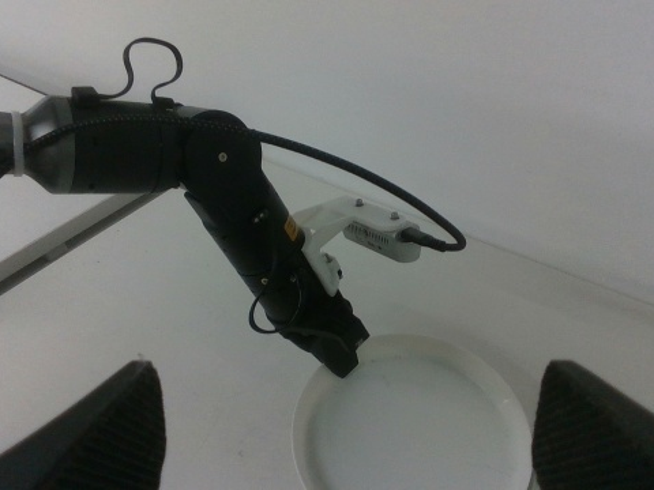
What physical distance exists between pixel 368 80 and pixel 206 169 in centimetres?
36.1

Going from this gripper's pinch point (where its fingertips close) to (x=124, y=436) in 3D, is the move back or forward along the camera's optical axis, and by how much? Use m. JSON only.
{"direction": "back", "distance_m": 0.022}

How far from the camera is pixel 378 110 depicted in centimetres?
71.1

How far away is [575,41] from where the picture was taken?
52.2 cm

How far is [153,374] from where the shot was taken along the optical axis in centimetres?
11.1

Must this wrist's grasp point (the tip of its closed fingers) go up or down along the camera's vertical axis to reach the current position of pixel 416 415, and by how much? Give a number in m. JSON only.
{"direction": "down", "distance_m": 0.118}

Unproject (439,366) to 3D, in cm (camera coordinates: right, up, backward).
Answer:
(10.5, -11.4, -58.1)

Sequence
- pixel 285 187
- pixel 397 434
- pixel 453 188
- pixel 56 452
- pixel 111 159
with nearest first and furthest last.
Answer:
pixel 56 452 → pixel 111 159 → pixel 397 434 → pixel 453 188 → pixel 285 187

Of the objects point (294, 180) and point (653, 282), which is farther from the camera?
point (294, 180)

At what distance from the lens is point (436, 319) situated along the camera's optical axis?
24.85 inches

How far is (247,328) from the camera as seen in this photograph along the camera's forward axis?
2.081 ft

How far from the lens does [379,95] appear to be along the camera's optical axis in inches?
27.37

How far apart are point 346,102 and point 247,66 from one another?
6.41 inches

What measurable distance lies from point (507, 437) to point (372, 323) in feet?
0.568

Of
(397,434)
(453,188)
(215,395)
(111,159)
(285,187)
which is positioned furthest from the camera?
(285,187)

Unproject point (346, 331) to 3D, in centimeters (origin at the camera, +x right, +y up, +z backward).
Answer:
(1.5, -6.7, -47.5)

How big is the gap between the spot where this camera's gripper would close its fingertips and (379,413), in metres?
0.444

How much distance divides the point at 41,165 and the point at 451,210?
49.4cm

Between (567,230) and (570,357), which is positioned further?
(567,230)

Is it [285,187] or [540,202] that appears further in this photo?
[285,187]

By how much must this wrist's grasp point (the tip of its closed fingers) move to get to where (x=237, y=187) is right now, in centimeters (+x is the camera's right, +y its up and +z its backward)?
(-6.2, 6.9, -27.8)

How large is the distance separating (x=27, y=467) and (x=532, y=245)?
662 mm

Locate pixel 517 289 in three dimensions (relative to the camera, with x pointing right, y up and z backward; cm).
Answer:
(20.0, -4.7, -65.4)

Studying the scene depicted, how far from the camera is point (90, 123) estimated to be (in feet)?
1.113

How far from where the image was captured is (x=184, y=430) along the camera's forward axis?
54.5cm

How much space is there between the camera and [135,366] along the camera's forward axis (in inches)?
4.40

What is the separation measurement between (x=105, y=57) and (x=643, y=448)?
3.521 feet
